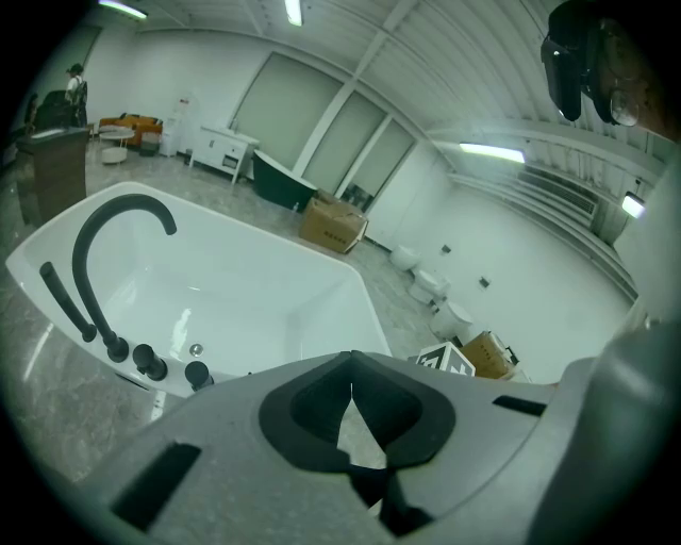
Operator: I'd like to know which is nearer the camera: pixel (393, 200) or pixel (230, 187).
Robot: Pixel (230, 187)
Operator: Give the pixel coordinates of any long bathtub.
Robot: (245, 287)
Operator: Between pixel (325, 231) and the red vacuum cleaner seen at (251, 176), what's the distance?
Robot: Not visible
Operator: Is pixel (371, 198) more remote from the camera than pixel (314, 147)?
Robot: Yes
